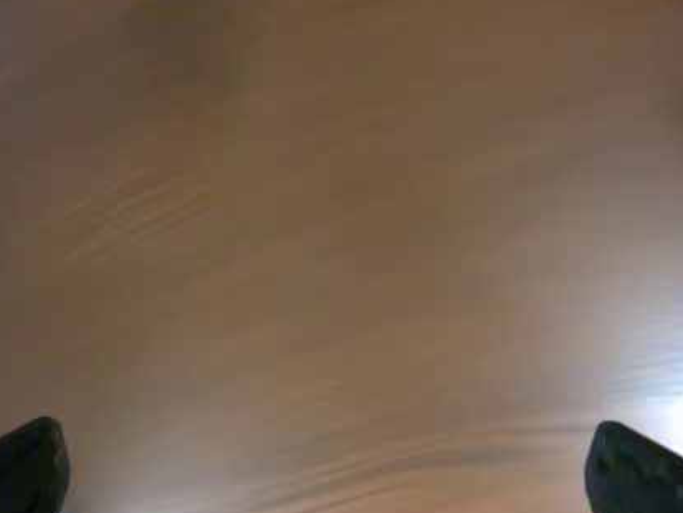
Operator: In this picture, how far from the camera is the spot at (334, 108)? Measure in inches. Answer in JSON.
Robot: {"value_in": 9.7}
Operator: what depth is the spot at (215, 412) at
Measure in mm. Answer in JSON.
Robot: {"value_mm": 288}
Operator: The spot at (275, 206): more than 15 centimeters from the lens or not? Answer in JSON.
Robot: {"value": true}
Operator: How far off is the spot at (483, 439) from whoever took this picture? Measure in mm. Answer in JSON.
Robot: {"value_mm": 266}
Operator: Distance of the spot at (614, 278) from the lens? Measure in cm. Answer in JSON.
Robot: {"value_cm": 24.3}
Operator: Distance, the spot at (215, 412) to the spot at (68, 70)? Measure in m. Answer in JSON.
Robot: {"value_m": 0.193}
